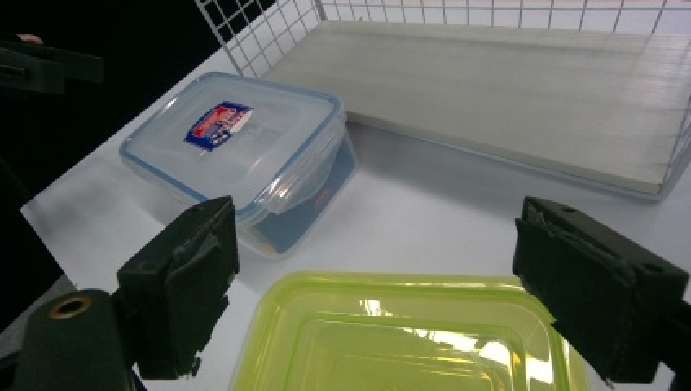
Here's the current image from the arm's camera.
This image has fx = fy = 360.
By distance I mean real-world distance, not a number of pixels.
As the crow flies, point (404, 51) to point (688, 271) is 29.0 cm.
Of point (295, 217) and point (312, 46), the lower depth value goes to point (295, 217).
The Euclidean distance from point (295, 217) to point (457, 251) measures 11.5 cm.
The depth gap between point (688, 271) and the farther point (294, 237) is 7.9 cm.
